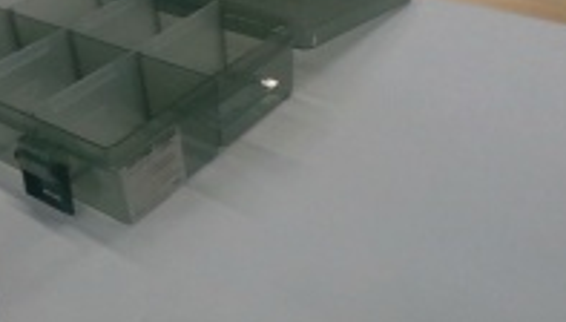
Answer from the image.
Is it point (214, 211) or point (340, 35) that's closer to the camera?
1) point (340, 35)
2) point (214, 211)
2
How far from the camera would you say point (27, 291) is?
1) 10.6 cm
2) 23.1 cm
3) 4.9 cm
2
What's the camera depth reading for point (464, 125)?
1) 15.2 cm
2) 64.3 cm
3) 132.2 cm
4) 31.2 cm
4
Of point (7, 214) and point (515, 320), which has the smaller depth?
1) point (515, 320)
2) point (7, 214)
1
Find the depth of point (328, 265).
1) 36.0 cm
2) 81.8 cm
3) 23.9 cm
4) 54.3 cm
3
